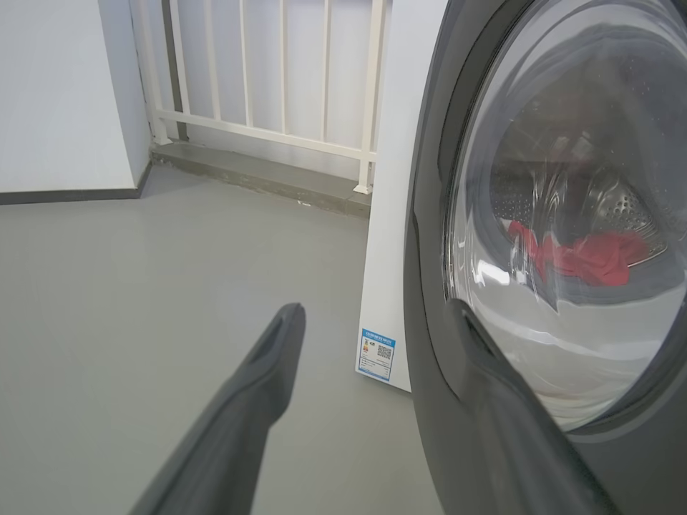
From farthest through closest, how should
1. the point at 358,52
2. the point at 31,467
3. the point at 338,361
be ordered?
the point at 358,52 → the point at 338,361 → the point at 31,467

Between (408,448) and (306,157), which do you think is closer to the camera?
(408,448)

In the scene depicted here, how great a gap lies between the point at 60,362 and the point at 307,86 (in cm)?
99.4

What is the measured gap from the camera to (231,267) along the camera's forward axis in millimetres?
975

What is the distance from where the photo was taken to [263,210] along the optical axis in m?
1.299

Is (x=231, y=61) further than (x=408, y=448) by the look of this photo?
Yes

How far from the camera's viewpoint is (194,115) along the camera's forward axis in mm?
1429

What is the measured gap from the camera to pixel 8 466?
1.665 ft

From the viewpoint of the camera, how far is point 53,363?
0.671 metres

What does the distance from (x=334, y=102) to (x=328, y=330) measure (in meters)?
0.785

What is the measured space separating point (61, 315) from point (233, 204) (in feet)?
2.147

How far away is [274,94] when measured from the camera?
1245mm

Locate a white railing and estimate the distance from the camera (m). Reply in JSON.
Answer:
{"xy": [284, 71], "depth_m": 1.173}

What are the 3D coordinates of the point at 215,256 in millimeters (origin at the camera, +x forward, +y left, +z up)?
(1015, 353, 3)

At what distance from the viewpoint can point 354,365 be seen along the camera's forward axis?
0.699 meters

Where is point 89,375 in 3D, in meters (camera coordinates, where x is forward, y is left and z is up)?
(0.652, 0.439, -0.205)

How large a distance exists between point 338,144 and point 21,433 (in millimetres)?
1045

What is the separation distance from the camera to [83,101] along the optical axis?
118.9cm
